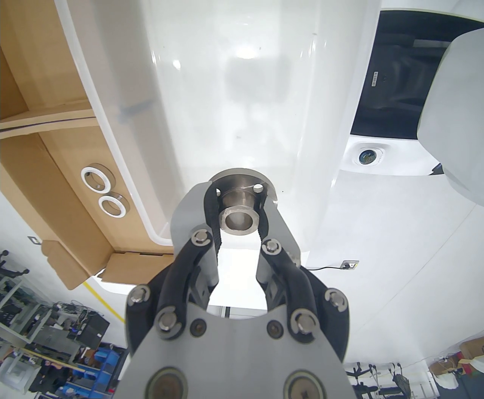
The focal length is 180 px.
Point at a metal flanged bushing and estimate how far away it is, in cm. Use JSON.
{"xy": [242, 189], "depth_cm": 12.9}
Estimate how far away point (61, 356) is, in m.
2.62
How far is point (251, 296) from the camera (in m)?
0.49
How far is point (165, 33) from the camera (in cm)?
17.3
